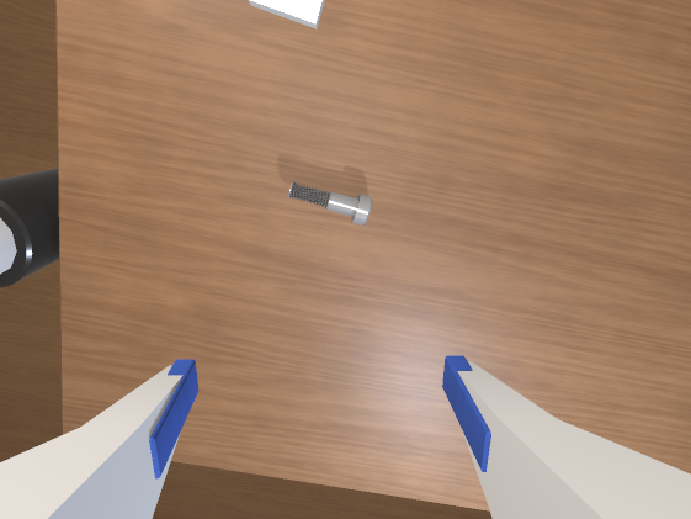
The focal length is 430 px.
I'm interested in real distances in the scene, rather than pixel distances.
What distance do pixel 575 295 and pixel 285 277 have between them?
271 mm

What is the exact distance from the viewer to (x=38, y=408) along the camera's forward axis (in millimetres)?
1310

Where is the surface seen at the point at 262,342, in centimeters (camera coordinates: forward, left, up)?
(41.4, 8.1, -8.0)

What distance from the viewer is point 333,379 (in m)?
0.430

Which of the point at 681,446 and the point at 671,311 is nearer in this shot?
the point at 671,311

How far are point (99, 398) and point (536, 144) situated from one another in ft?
1.574

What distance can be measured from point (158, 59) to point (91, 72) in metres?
0.055

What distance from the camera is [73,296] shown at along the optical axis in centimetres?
39.2

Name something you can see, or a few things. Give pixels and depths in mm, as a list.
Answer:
- bolt (335, 202): 351 mm

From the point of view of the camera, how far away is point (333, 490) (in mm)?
1447

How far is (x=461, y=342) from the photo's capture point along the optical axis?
0.420m

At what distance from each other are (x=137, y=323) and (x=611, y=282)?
0.446m

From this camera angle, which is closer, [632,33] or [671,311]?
[632,33]

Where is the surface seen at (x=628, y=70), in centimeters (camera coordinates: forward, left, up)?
(34.5, -22.1, 14.7)

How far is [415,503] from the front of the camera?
1476 millimetres

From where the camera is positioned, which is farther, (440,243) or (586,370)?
(586,370)

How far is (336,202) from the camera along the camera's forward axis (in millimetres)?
351

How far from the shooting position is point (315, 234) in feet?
1.248
